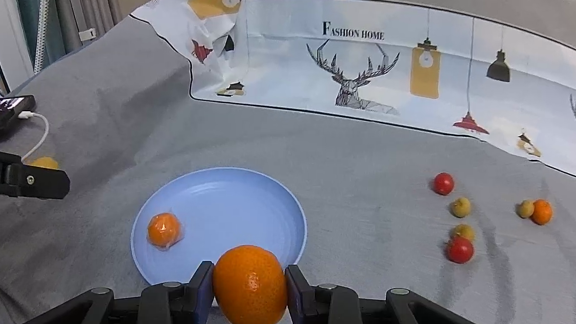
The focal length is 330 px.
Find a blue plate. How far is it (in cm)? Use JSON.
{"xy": [223, 207], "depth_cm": 40.6}
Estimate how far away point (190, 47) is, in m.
0.575
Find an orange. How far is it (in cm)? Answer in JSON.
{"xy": [249, 286], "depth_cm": 12.1}
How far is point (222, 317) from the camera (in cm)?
30.4
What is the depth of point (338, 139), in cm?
50.4
